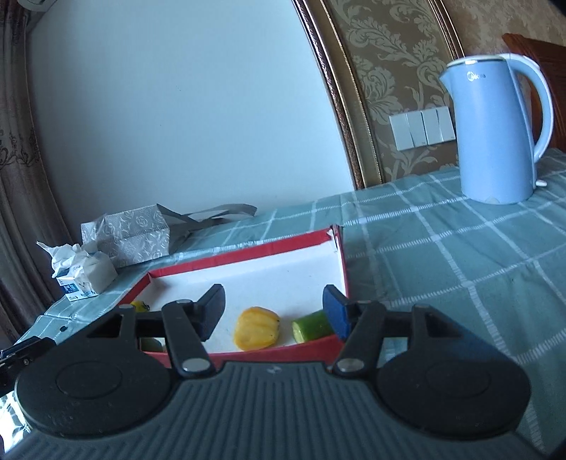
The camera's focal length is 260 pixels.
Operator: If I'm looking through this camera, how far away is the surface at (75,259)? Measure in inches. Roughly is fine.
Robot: ~18 inches
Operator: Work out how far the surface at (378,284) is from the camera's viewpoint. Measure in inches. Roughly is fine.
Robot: ~10 inches
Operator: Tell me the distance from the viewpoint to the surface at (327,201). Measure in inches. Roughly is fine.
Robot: ~22 inches
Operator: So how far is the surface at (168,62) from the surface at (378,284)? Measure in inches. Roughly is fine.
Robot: ~33 inches
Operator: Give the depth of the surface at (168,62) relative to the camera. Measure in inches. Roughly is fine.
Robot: ~26 inches
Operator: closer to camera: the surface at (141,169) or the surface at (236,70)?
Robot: The surface at (236,70)
